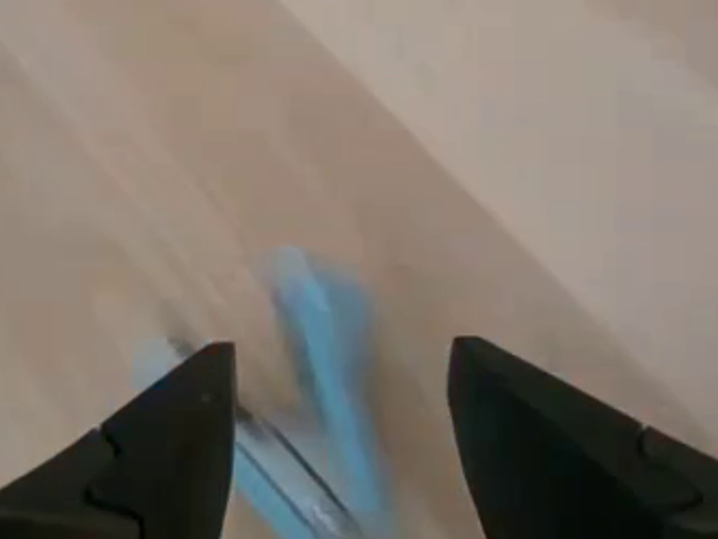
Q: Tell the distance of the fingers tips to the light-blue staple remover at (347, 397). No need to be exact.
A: approx. 5 cm
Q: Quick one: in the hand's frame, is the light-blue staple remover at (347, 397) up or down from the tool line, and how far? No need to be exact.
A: 3 cm down
